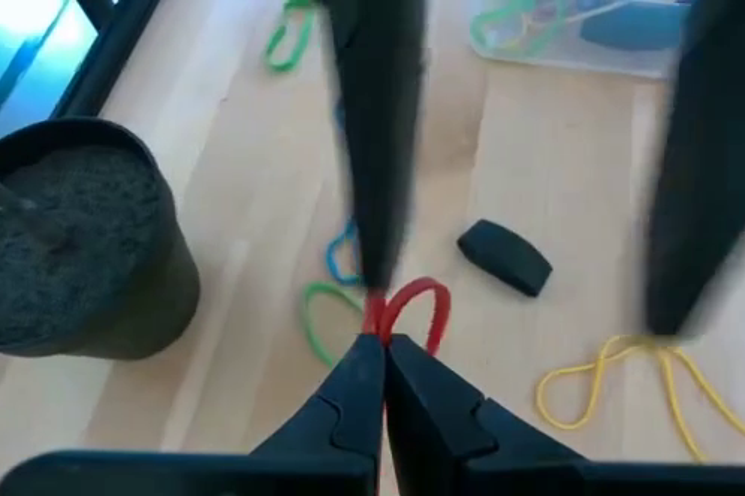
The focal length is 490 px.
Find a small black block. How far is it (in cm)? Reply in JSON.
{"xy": [497, 251], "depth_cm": 27.0}
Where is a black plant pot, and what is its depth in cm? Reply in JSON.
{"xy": [129, 323], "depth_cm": 22.9}
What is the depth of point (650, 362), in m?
0.25
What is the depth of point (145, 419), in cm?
27.5
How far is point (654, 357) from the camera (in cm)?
25.1
